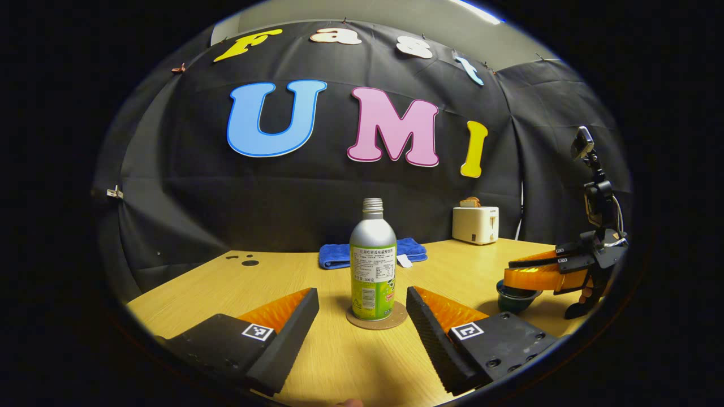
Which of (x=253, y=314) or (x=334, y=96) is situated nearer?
(x=253, y=314)

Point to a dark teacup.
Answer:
(515, 295)

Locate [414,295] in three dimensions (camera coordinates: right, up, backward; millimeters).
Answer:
(42, -82, -125)

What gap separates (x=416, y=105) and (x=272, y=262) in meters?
0.780

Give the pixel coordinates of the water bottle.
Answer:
[371, 257]

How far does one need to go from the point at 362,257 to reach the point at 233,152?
532mm

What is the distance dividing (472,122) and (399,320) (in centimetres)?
86.6

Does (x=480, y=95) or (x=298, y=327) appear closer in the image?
(x=298, y=327)

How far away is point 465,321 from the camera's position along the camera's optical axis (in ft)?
0.251

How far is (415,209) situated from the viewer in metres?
0.636

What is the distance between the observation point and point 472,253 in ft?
1.648

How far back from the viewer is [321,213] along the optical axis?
559 mm

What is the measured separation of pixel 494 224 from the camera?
1.838 ft

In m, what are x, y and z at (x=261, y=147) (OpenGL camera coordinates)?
(-0.304, 0.199, -0.458)

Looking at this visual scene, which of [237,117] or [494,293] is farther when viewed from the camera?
[237,117]

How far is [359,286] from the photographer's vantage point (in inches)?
8.57

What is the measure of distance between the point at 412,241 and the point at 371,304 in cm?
43.3

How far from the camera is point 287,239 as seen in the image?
551mm

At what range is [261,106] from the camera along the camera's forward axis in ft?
1.411
